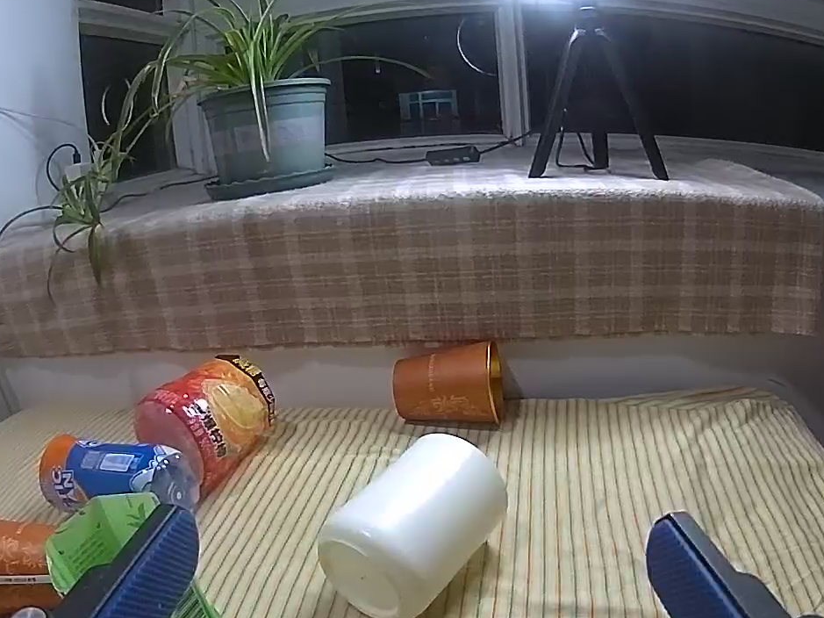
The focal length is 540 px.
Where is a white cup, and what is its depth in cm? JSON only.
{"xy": [415, 536], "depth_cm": 25.8}
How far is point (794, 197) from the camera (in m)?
0.389
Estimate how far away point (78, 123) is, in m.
0.689
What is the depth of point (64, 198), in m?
0.420
